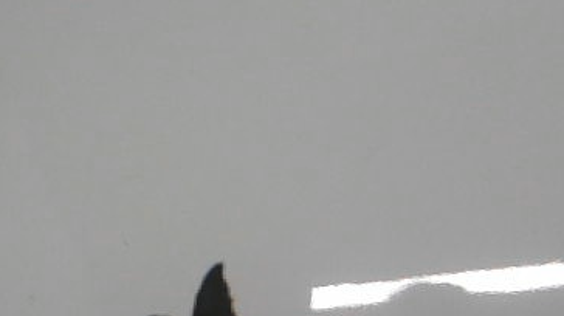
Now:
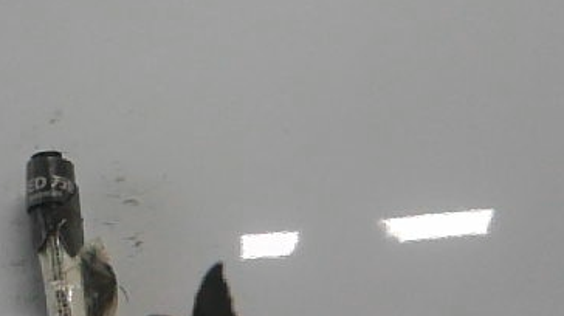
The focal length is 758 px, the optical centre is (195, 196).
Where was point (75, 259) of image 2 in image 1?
out of view
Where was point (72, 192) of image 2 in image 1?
out of view
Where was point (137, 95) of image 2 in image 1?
out of view
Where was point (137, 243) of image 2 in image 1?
out of view
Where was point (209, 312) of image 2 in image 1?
on the gripper
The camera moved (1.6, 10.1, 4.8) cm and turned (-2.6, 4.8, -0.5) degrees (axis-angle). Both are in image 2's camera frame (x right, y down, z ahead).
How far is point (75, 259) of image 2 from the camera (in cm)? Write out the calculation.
Same point in image 1: out of view, so can't triangulate
Depth: about 30.9 cm
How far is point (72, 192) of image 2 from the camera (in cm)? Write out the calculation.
Same point in image 1: out of view, so can't triangulate
Depth: about 31.0 cm
